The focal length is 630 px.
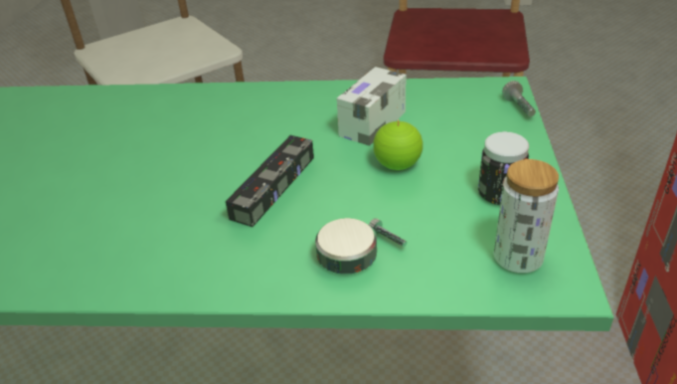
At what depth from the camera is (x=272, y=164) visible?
100.8cm

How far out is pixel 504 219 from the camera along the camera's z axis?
0.807 m

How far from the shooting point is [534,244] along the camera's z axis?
807 mm

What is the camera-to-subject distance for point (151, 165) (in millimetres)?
1091

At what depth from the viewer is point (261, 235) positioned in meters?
0.934

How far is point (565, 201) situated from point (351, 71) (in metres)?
2.022

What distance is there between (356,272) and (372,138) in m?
0.320

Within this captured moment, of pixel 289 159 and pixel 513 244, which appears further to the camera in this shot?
pixel 289 159

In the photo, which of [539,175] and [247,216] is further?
[247,216]

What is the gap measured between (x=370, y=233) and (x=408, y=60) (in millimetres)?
1163

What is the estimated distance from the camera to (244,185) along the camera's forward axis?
38.11 inches

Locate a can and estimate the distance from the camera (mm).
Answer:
(346,246), 854 mm

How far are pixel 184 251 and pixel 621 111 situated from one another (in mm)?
2104

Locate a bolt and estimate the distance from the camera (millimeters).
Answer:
(515, 96), 1165 millimeters

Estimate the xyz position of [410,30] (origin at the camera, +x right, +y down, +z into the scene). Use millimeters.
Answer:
(236, -532, 2097)

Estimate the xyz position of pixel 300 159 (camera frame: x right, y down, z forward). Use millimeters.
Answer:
(-62, -53, 1037)

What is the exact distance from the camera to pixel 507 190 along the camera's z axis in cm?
78.3

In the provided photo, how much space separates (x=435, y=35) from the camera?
2057mm

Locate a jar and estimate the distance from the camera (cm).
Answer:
(526, 215), 77.9 cm

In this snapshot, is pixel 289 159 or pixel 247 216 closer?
pixel 247 216
